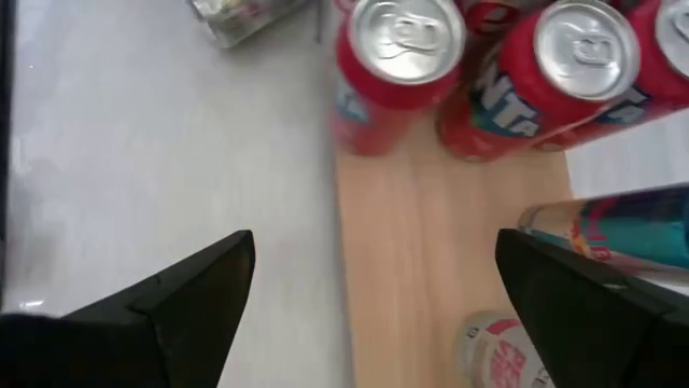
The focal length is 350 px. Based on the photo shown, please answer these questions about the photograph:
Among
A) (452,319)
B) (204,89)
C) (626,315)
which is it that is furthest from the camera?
(204,89)

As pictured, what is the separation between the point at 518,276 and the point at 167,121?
0.31 metres

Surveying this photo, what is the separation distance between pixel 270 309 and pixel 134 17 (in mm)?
295

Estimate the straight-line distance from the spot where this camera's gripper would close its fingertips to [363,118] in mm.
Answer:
105

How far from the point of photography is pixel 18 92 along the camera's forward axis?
30.1cm

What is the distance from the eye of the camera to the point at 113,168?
0.30 metres

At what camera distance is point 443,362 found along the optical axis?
0.26 m

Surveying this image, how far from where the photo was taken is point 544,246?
9.6cm

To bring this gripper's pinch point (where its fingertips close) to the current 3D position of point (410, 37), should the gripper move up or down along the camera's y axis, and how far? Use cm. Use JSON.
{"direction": "up", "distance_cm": 9.2}

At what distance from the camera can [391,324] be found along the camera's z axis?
10.33 inches

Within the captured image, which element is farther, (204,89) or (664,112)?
(204,89)

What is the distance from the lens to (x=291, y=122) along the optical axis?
0.32 m

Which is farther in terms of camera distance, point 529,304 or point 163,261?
point 163,261

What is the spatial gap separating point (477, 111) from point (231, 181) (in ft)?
0.68

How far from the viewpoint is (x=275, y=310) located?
29.8 centimetres

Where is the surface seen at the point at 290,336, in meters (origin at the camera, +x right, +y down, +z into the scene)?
(-0.044, 0.121, 0.296)

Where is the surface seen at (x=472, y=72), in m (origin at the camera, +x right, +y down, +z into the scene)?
(0.088, -0.082, 0.234)

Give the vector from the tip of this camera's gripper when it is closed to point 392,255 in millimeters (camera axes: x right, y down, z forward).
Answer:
(29, 28, 161)

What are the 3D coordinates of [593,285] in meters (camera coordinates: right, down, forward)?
(0.055, 0.020, 0.075)

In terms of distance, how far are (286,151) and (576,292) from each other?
10.54 inches

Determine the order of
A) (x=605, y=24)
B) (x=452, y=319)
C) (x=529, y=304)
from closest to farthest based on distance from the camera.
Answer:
(x=529, y=304) → (x=605, y=24) → (x=452, y=319)

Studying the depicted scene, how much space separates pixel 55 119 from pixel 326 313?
0.955 feet

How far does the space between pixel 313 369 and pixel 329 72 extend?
267 millimetres

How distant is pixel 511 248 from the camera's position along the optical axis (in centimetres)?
10.3

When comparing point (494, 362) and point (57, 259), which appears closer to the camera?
point (494, 362)

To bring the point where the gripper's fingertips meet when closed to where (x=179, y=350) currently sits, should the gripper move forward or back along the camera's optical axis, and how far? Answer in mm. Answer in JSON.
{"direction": "back", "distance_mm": 44}

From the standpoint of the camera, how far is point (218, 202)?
1.003ft
